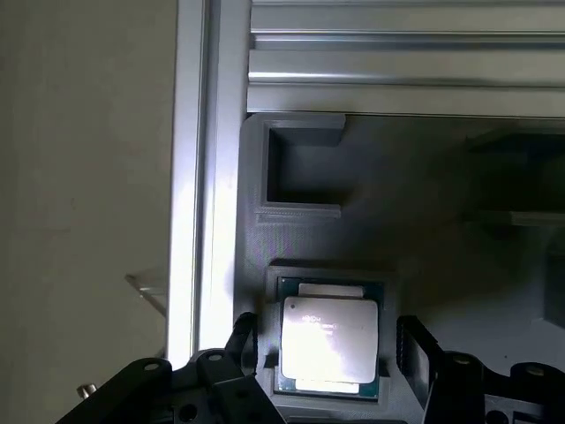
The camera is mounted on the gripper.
From the look of it, the surface at (173, 325) is 18 cm from the camera.
From the look of it, the surface at (374, 238) is 16 cm from the camera.
From the look of it, the surface at (125, 327) is 101 cm from the camera.
From the look of it, the surface at (372, 325) is 15 cm from the camera.
From the look of it, the surface at (277, 325) is 16 cm from the camera.
